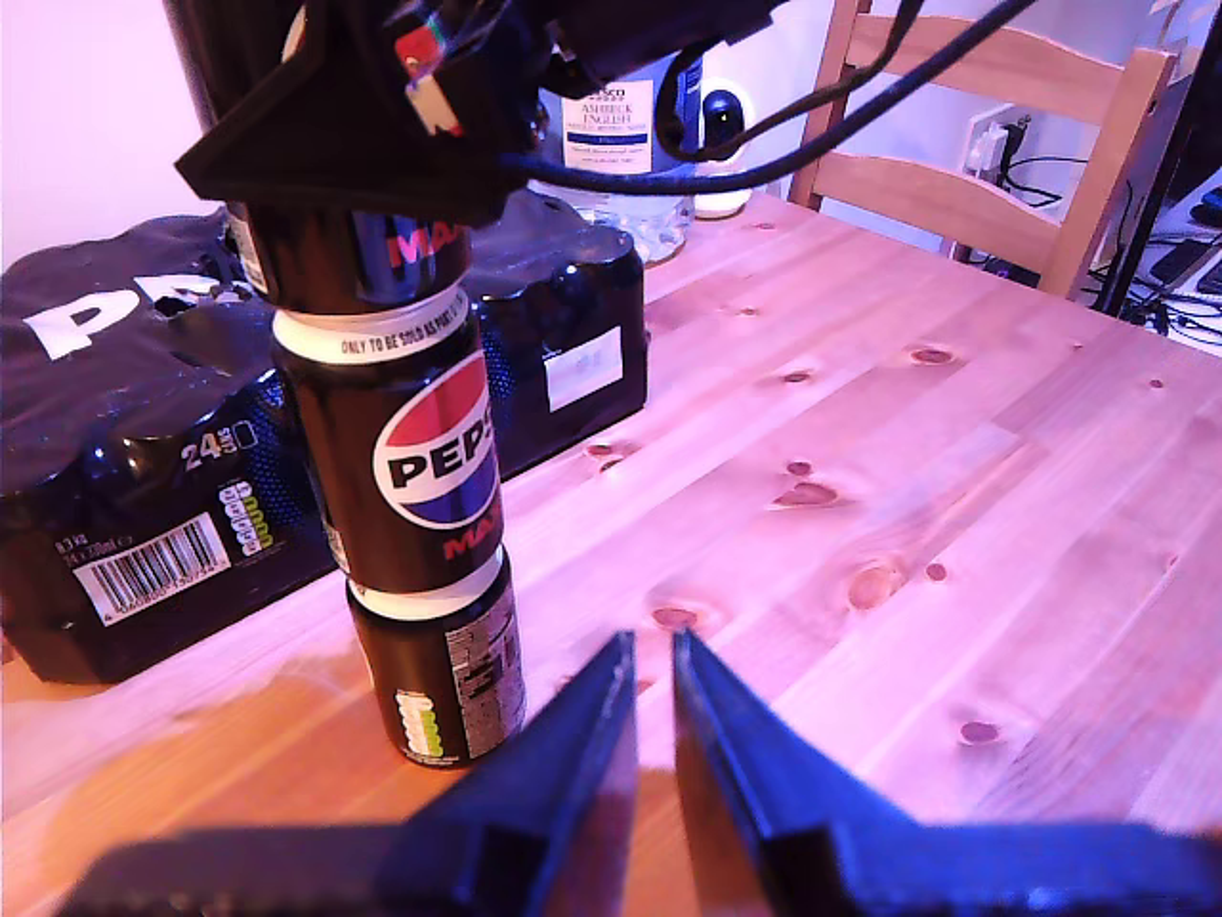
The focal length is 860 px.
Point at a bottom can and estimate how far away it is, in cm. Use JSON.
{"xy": [443, 650], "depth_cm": 33.4}
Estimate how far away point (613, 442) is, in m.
0.58
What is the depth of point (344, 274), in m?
0.24
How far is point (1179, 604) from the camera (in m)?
0.46
